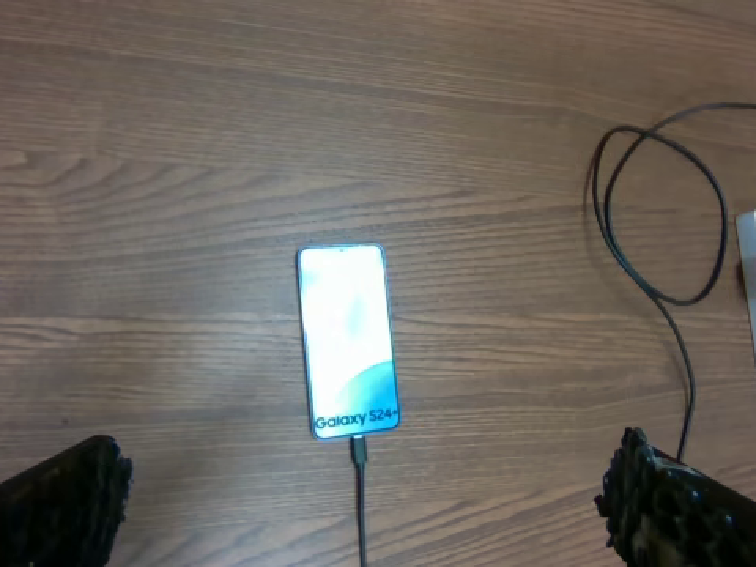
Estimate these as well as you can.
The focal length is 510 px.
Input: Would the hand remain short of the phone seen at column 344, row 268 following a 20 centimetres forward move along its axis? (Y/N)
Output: Y.
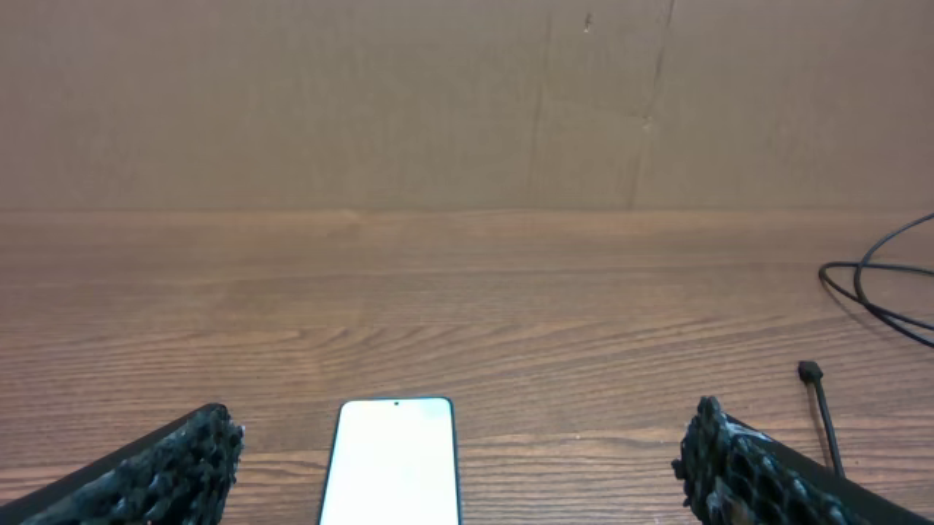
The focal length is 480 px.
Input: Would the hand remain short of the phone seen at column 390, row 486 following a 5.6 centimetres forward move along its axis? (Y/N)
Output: Y.
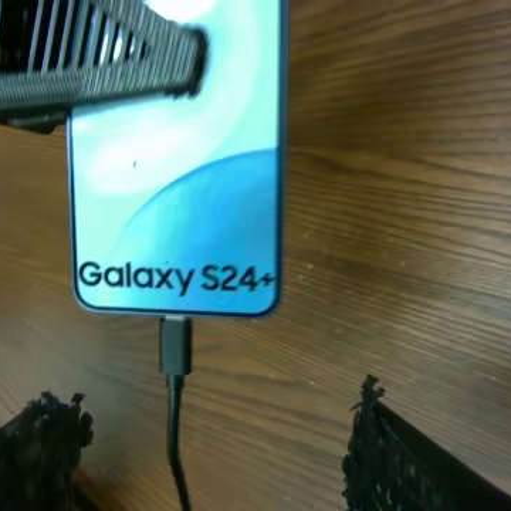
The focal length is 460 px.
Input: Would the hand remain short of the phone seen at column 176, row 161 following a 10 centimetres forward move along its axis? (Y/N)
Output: N.
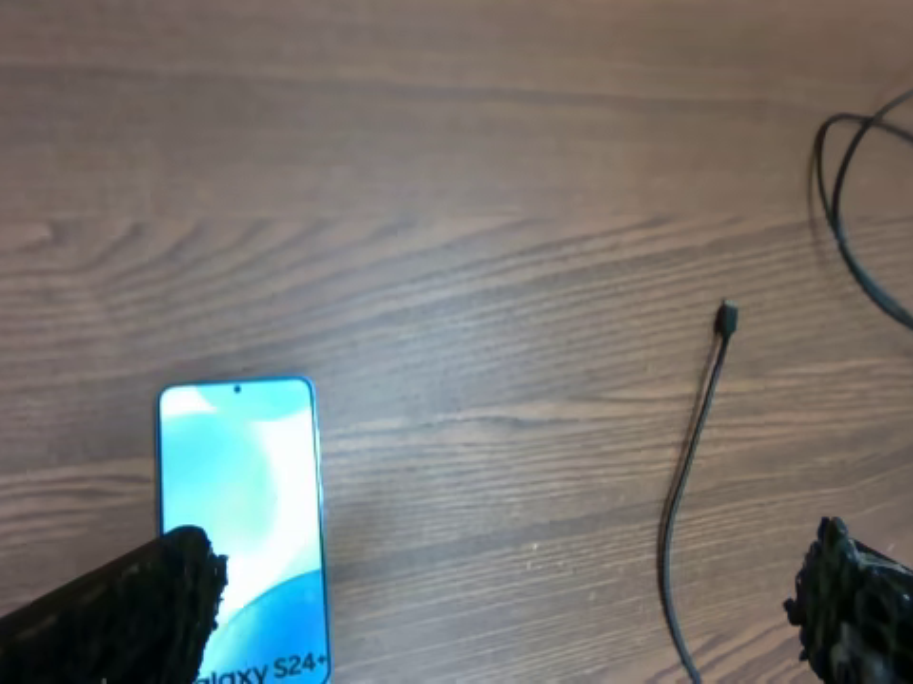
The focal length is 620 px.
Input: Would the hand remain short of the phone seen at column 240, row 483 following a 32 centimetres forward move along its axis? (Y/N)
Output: N.
